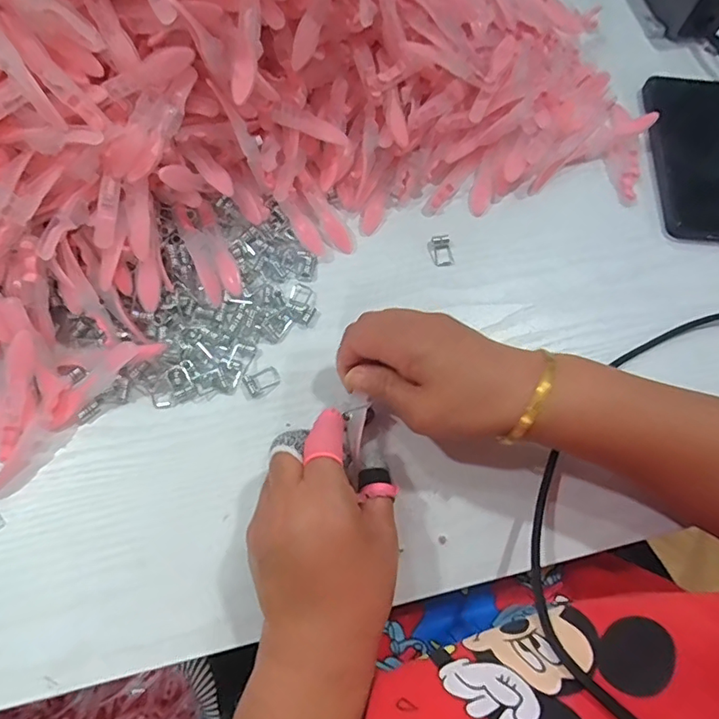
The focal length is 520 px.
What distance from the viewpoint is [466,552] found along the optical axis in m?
0.314

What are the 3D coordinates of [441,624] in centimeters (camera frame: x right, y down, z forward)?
(5.2, 17.0, 33.0)

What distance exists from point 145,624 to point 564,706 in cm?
22.0

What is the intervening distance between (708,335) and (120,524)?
1.370 ft

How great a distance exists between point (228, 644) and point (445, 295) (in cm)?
26.0

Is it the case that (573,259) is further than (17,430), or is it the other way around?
(573,259)

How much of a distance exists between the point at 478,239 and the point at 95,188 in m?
0.262

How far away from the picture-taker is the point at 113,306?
32.7 cm

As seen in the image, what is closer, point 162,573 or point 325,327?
point 162,573

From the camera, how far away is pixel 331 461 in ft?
0.853

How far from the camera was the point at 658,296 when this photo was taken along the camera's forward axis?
15.17 inches

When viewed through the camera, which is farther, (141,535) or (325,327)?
(325,327)

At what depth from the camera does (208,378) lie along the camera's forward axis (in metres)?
0.339

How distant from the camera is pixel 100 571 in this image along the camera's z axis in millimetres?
298

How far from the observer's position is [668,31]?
476 mm

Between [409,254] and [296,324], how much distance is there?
0.332 feet

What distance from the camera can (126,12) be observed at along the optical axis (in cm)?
30.8

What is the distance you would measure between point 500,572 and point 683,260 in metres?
0.278

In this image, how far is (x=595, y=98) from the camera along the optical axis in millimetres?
436

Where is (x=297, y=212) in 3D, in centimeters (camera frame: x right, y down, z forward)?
(-4.4, -10.5, 36.9)

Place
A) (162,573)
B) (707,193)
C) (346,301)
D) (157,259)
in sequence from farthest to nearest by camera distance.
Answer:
(707,193) → (346,301) → (157,259) → (162,573)

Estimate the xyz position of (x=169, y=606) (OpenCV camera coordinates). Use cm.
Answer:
(-10.9, 14.1, 29.5)

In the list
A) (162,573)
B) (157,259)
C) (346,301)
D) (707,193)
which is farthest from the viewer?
(707,193)
